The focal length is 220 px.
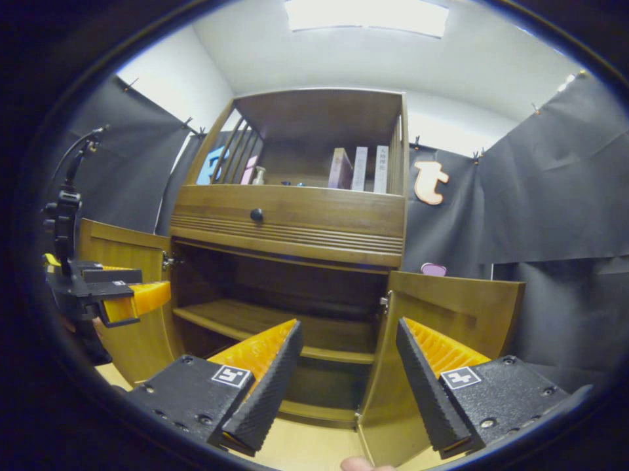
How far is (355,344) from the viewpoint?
0.411m

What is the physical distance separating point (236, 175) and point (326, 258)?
1.942 feet

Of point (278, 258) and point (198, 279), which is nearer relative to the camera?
point (278, 258)

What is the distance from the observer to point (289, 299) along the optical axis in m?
0.650

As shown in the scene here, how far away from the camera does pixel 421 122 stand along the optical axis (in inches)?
41.01

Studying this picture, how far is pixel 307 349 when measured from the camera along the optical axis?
372mm

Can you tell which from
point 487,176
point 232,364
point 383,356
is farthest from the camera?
point 487,176

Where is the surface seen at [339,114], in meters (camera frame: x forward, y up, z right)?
(0.582, 0.454, 0.062)

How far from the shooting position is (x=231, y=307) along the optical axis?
57.4 centimetres

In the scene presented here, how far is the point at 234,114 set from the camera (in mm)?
648

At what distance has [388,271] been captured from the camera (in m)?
0.335

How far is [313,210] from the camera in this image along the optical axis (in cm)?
37.0

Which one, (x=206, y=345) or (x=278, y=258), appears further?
(x=206, y=345)

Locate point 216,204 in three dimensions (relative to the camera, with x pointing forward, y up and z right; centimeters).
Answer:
(41.0, 7.5, -21.2)

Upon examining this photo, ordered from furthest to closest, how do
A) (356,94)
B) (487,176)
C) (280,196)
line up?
(487,176) → (356,94) → (280,196)

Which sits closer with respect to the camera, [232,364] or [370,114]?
[232,364]

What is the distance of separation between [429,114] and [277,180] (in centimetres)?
157.7

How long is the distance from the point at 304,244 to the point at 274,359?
0.271 meters

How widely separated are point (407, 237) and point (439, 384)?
79.5 centimetres

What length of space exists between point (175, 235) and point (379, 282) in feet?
1.949

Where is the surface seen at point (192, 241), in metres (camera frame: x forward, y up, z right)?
(0.417, -0.014, -0.278)

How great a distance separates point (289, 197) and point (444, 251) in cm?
72.3

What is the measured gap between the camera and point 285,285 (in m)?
0.660
